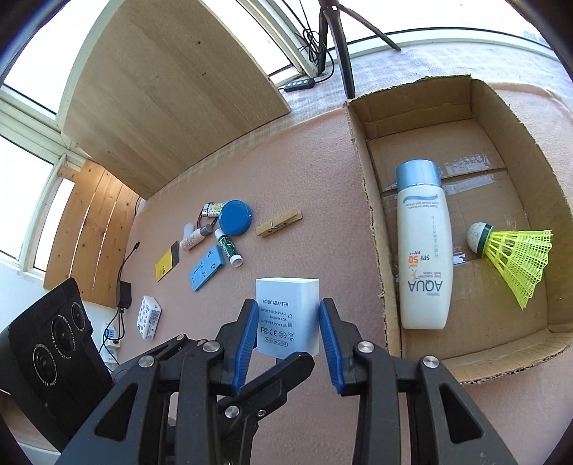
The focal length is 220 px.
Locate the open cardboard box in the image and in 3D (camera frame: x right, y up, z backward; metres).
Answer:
[376,228], at (0.063, 0.014, -0.147)

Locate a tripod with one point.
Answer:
[340, 39]

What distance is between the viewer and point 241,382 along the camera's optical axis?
69mm

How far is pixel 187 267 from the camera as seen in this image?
351mm

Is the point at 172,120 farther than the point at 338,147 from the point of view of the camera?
Yes

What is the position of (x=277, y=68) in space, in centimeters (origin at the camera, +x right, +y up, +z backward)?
(-2.2, 40.5, -37.5)

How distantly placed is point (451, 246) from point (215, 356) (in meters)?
0.173

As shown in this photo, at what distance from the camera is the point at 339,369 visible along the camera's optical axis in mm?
69

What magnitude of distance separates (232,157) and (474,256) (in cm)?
40.1

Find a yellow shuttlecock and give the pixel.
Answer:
(516,256)

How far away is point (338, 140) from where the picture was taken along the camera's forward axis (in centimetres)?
26.0

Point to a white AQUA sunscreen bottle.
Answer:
(424, 250)

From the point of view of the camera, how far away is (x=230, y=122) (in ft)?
1.197

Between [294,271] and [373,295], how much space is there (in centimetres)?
8.9

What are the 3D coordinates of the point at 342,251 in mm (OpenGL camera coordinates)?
(55, -4, -216)

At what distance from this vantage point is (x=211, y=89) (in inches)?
11.78

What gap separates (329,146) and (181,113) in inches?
12.12

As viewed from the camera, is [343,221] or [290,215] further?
[290,215]

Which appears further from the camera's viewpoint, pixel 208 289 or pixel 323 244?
pixel 208 289

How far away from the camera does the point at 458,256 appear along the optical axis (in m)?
0.148

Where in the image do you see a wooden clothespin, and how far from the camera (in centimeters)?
[279, 223], 25.5 centimeters

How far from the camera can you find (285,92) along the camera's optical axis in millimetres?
376
